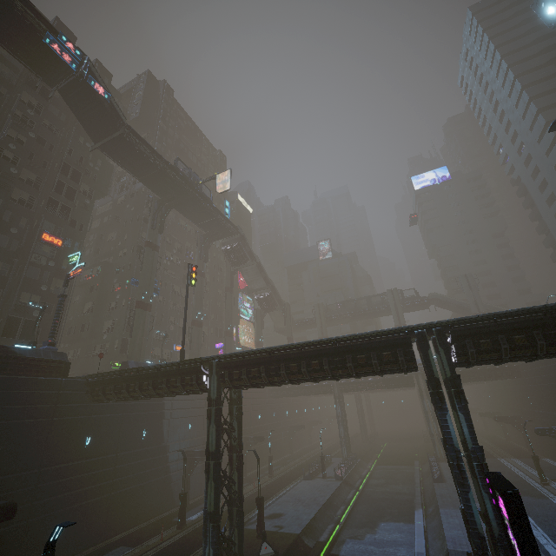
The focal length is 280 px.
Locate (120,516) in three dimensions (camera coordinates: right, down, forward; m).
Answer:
(-13.42, 20.29, 23.66)

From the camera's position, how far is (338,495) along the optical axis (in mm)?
30297

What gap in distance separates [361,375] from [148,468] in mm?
24102

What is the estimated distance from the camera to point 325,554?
19.6m

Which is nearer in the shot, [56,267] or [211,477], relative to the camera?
[211,477]

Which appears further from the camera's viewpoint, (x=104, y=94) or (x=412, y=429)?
(x=412, y=429)

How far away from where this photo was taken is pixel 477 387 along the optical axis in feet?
222

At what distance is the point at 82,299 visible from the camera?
44844 mm

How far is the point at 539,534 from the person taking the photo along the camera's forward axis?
18.4 m

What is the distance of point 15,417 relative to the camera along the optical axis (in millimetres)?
18781

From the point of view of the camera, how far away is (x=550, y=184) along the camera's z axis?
152 feet

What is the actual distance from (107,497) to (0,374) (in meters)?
13.1

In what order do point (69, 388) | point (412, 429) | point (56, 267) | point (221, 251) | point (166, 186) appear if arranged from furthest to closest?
point (412, 429) > point (221, 251) > point (166, 186) > point (56, 267) > point (69, 388)

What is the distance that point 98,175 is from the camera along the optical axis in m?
42.4

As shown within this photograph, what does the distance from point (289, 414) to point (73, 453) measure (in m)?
44.7

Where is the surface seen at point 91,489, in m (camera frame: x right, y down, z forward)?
(-14.73, 16.72, 21.97)

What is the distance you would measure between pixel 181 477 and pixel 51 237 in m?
31.0

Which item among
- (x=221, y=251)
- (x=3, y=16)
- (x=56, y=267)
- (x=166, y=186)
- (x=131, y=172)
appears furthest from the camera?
(x=221, y=251)

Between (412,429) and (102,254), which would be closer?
(102,254)

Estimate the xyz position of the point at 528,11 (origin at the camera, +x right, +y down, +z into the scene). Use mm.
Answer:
(46938, -49866, 52062)

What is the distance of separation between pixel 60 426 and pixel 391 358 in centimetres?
2433

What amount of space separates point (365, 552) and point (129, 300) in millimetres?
37988

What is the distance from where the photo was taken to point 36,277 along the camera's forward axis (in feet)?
100
